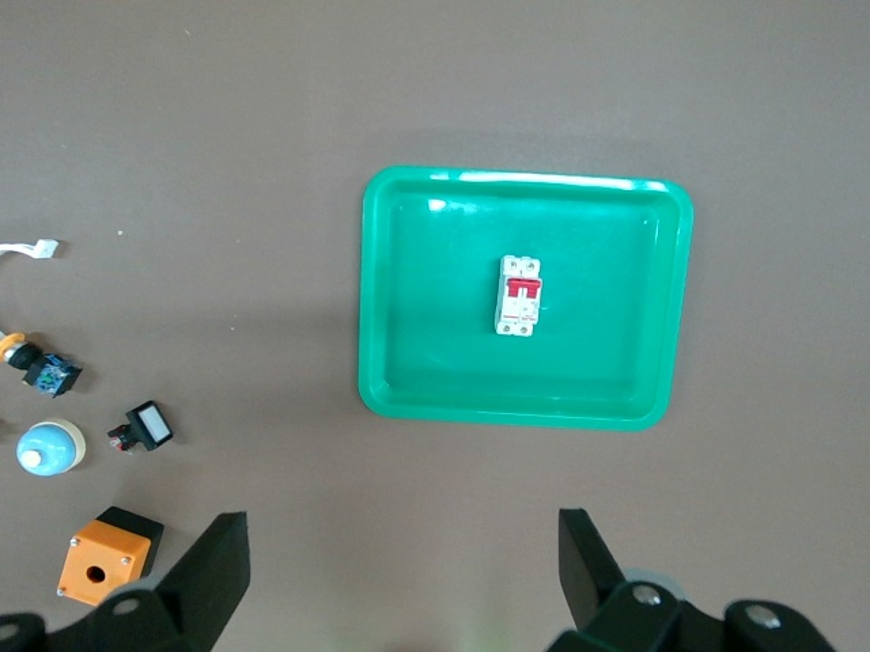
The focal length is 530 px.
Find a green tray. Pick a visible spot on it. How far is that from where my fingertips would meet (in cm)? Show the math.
Where the fingertips would meet: pixel (403, 519), depth ≈ 16.4 cm
Green tray: pixel (608, 238), depth ≈ 55.4 cm
Ahead = object depth - fingertip depth = 55.4 - 16.4 = 39.0 cm
Right of the fingertips ≈ 19.0 cm
Down from the fingertips ≈ -15.5 cm
Total distance = sqrt(ahead^2 + right^2 + down^2) = sqrt(39.0^2 + 19.0^2 + (-15.5)^2) = 46.1 cm
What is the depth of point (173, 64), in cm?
53.7
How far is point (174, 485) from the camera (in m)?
0.62
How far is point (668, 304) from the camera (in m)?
0.54
